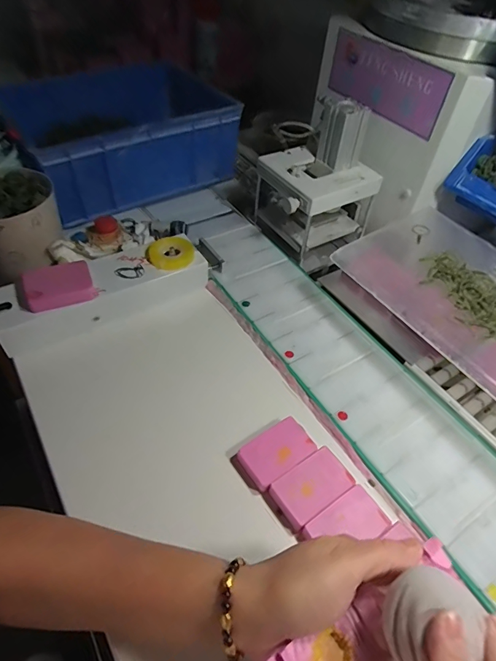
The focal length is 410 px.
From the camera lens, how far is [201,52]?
107.0 centimetres

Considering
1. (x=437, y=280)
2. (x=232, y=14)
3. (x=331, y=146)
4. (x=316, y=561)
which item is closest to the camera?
(x=316, y=561)

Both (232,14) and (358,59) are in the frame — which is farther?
(232,14)

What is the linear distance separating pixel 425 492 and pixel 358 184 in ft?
1.27

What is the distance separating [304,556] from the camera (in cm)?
24.8

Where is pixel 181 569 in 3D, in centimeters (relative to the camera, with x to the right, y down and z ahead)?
(-4.2, 15.3, 26.3)

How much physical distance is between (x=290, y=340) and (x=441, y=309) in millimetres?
172

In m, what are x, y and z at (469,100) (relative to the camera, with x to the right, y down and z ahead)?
(0.255, -0.266, 0.476)

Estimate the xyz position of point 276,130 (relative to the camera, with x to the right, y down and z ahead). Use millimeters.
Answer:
(45, -318, 657)

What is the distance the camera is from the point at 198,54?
3.530 ft

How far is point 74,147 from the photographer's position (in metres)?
0.55

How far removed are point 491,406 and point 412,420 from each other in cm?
10.5

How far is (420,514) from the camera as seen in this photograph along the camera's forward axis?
377mm

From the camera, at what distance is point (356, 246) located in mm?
497

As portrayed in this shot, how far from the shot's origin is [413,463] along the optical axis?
1.332 ft

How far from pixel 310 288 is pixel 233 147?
1.009 feet

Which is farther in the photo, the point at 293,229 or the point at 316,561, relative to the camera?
the point at 293,229

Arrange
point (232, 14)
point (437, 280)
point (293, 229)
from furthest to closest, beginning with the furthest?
point (232, 14)
point (293, 229)
point (437, 280)

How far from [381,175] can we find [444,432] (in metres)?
0.36

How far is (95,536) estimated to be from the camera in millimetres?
289

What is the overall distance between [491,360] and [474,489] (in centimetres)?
17.1

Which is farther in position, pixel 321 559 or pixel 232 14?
pixel 232 14

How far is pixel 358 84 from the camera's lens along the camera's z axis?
58.7 cm
